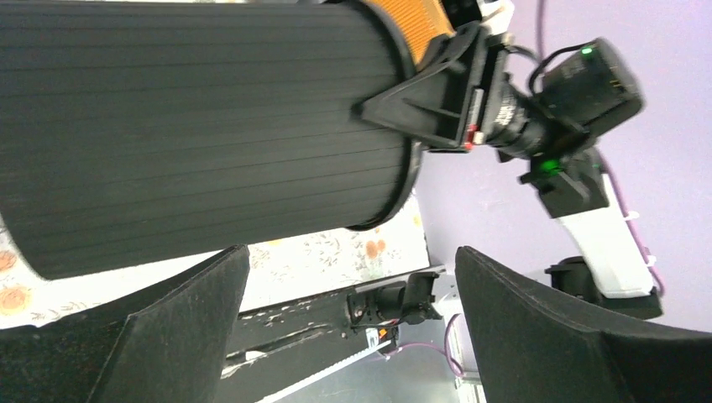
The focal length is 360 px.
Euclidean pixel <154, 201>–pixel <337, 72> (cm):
15
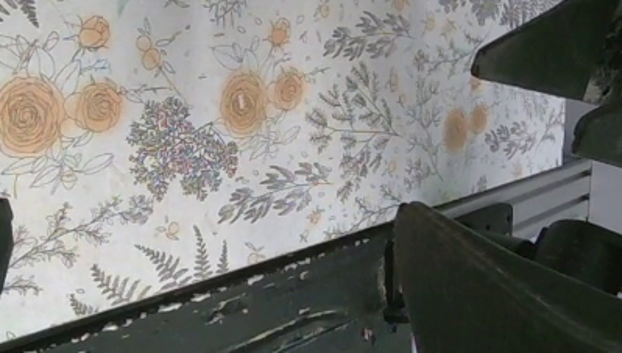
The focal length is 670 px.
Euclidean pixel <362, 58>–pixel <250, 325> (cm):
21
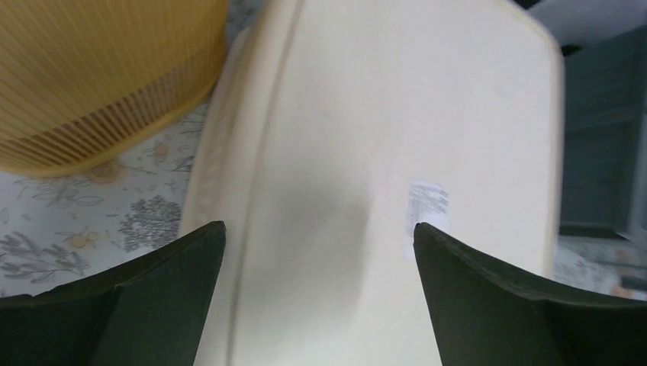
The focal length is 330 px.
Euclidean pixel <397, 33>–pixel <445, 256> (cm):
15
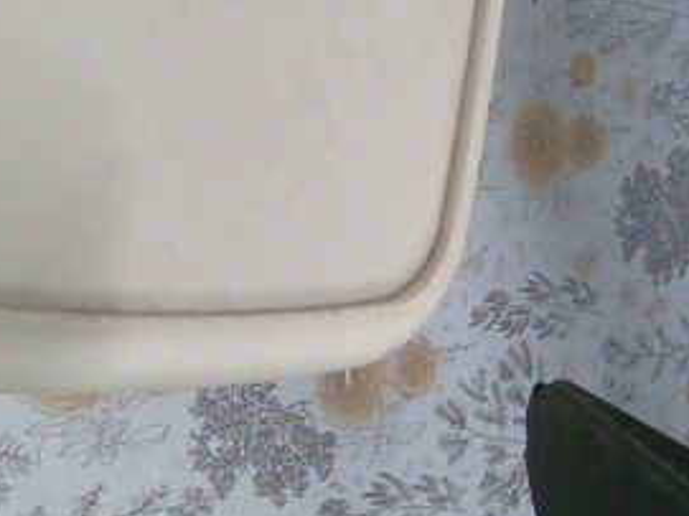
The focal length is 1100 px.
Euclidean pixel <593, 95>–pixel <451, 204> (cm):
38
